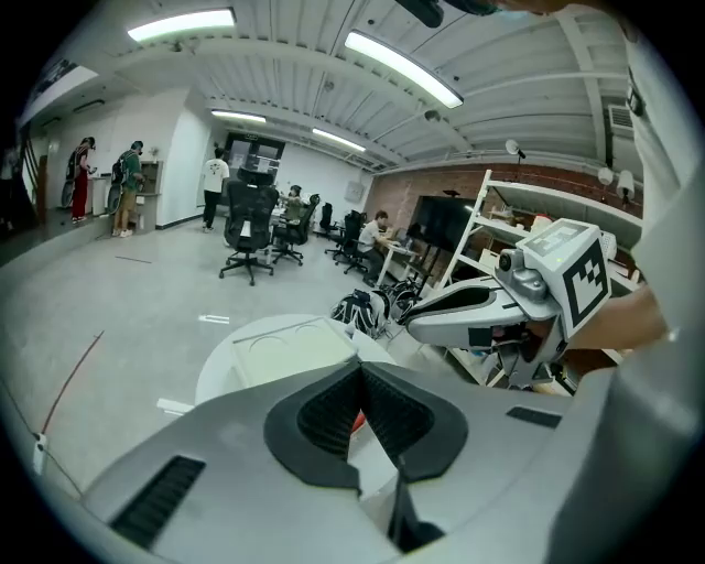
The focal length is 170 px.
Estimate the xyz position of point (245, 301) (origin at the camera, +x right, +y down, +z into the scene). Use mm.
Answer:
(-1069, 181, 1427)

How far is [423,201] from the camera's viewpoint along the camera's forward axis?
7.673ft

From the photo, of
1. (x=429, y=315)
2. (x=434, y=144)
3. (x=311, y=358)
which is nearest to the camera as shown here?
(x=429, y=315)

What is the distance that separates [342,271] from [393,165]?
3430mm

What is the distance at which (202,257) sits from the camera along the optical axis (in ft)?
5.835

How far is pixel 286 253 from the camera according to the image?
2578mm

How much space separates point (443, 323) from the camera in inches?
5.12

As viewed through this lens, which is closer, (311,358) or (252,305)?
(311,358)

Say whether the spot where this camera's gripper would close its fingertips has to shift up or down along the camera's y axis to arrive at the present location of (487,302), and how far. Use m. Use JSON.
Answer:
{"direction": "up", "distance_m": 0.035}

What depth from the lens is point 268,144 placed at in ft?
12.225

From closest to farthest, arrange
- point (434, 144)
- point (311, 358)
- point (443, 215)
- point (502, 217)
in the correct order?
1. point (311, 358)
2. point (502, 217)
3. point (443, 215)
4. point (434, 144)

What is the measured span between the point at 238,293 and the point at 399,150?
4.317 meters

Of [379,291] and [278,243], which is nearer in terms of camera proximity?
[379,291]

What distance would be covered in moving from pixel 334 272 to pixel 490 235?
237.0cm

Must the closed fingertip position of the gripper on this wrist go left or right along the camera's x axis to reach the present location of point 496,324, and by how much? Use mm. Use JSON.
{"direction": "right", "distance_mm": 101}

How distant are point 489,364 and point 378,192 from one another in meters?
4.855

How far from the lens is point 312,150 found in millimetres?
4128

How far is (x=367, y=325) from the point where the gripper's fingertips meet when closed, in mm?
1223

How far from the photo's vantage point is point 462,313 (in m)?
0.128

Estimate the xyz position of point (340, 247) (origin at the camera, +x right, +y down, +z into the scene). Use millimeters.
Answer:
(-334, -770, 3580)

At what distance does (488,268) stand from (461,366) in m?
1.066

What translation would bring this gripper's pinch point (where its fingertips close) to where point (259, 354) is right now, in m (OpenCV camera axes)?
(-0.190, 0.082, 0.164)

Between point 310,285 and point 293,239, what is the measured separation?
0.843 m

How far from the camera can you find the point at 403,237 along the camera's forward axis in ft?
9.727

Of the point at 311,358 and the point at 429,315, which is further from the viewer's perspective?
the point at 311,358

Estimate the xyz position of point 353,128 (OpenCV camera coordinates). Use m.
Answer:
(-0.070, -3.338, 2.840)

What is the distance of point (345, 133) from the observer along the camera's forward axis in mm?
2984
